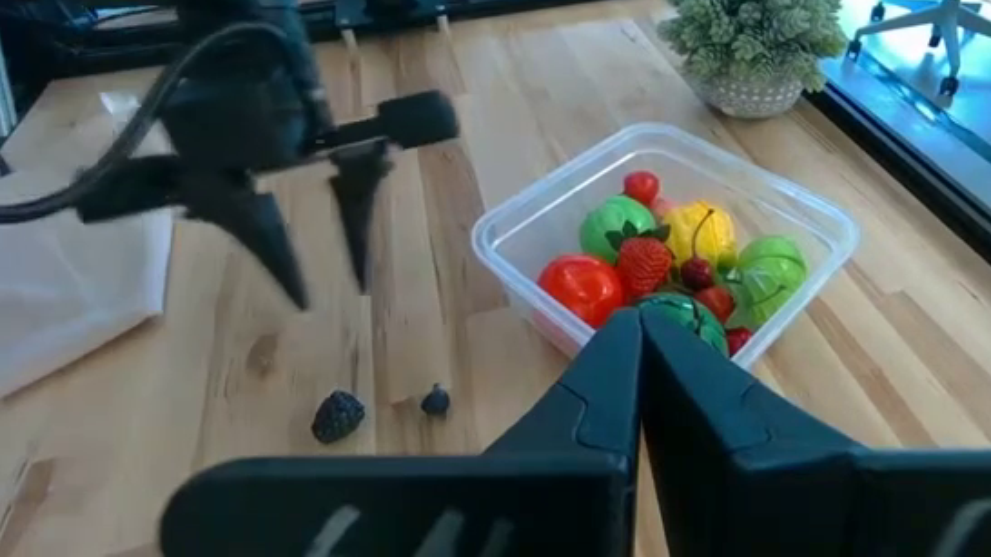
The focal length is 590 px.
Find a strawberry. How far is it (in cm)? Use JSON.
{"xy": [643, 265], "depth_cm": 35.0}
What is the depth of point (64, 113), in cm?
57.6
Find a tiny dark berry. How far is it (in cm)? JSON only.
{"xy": [342, 410], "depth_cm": 31.7}
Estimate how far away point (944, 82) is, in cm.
242.7
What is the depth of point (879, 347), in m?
0.354
